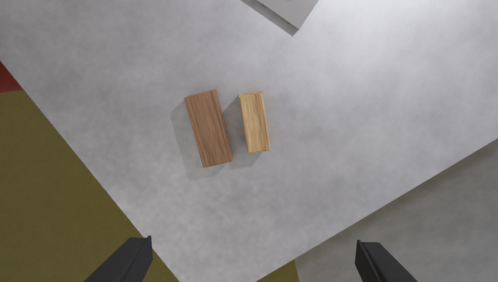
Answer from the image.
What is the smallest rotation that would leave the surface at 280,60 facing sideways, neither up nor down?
90°

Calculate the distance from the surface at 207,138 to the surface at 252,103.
5.6 centimetres

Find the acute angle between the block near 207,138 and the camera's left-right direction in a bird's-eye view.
77°

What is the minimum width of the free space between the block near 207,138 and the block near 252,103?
1.7 centimetres

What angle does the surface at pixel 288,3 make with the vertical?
90°

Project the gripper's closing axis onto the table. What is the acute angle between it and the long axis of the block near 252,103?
81°

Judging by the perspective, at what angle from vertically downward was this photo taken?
13°

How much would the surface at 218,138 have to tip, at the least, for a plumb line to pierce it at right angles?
0°

